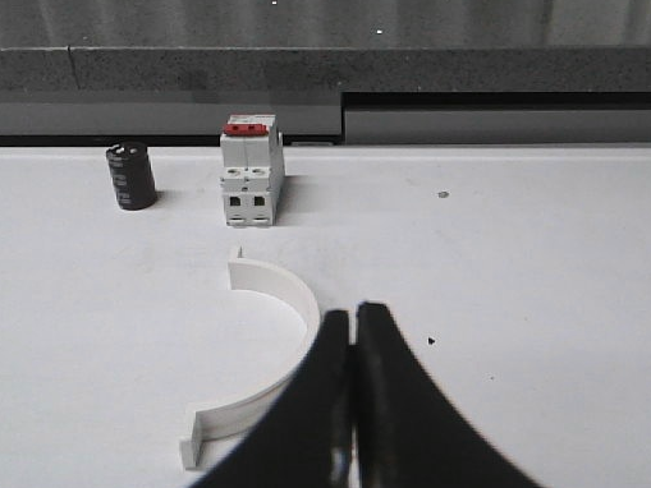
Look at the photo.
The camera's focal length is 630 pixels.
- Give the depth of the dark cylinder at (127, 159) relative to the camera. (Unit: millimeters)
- It's 470 mm away.
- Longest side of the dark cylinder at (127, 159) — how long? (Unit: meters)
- Probably 0.052 m.
